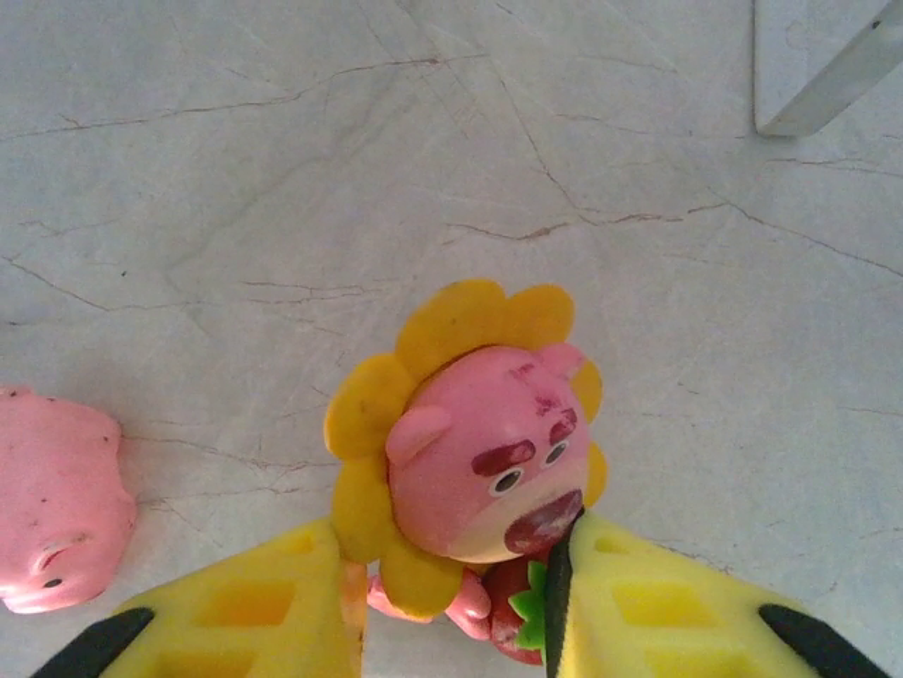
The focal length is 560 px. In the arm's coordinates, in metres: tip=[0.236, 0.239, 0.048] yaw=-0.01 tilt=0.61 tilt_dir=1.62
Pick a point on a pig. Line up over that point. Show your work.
Pig: pixel (58, 510)
Going straight down, the gripper lands at: (453, 550)
Offset right in the image ≈ -0.082 m
Offset up in the image ≈ 0.004 m
Image right, in the arm's axes = (cos(yaw), sin(yaw)) = (cos(-0.01), sin(-0.01)) = (1.000, -0.010)
Image up, in the arm's axes = (-sin(yaw), cos(yaw)) = (0.010, 1.000)
Move = offset right * image right + offset up * image up = -0.082 * (1.000, -0.010) + 0.004 * (0.010, 1.000) = (-0.082, 0.005) m
Target = tip + move = (0.236, 0.239) + (-0.082, 0.005) = (0.154, 0.244) m
Length of the move = sqrt((-0.082)^2 + 0.005^2) = 0.082 m
Lined up already (within 0.02 m)? 0.082 >= 0.02, so no
